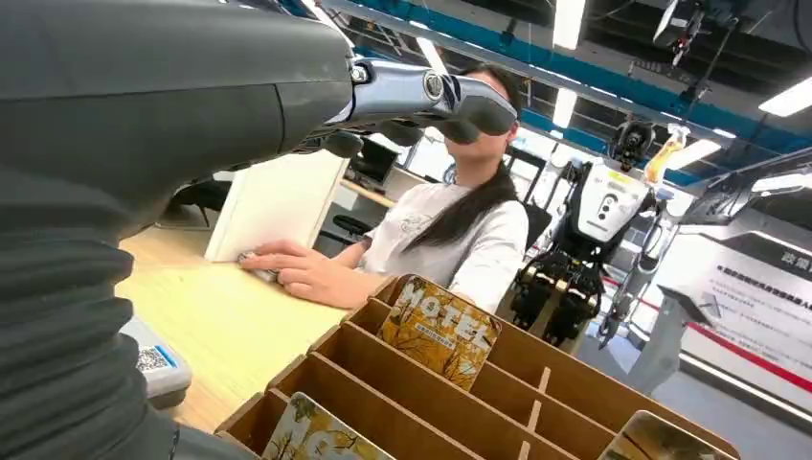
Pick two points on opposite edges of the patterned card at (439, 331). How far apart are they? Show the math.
Actual size ≈ 5.4 cm
Edges: (393, 306), (487, 357)
Apparent size = √((487 − 393)² + (357 − 306)²) = 107 px
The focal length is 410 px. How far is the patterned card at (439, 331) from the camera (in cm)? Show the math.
Depth = focal length × actual size / apparent size = 410 × 5.4 / 107 = 20.7 cm
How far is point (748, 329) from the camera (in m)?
4.355
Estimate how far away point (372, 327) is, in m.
0.226
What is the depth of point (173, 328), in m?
0.324
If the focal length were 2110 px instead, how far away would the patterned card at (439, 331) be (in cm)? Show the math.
Depth = focal length × actual size / apparent size = 2110 × 5.4 / 107 = 106.5 cm
